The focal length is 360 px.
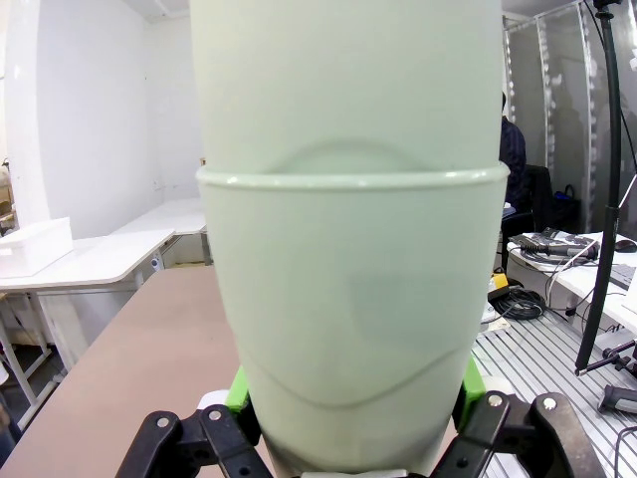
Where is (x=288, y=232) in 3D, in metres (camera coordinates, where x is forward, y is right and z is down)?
(0.065, -0.006, -0.002)

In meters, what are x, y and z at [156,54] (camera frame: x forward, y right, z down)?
(2.841, -1.538, -1.810)

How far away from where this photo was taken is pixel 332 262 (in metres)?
0.07

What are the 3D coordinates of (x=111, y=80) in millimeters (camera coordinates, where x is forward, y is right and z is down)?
(2183, -1547, -1235)

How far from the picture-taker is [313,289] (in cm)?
6.8

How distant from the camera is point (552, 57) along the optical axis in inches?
102.91

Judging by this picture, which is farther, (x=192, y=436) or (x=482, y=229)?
(x=192, y=436)

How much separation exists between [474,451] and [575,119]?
11.508ft

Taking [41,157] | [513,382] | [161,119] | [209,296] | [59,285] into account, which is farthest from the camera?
[161,119]

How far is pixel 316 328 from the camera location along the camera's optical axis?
2.83 inches

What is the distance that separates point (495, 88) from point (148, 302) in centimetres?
86.8

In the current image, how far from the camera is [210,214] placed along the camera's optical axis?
75 mm

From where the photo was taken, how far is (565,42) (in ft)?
7.77

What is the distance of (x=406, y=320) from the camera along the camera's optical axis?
70 mm

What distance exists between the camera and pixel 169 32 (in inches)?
110.83

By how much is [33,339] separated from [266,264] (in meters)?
2.79

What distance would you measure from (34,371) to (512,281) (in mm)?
2728

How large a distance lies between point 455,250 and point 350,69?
0.04 metres

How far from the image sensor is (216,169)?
70 mm

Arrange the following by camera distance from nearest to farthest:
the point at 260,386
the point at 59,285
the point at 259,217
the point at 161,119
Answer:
1. the point at 259,217
2. the point at 260,386
3. the point at 59,285
4. the point at 161,119

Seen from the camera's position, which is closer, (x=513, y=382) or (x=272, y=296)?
(x=272, y=296)

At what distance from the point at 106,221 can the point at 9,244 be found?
1.25 m

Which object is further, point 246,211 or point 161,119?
point 161,119
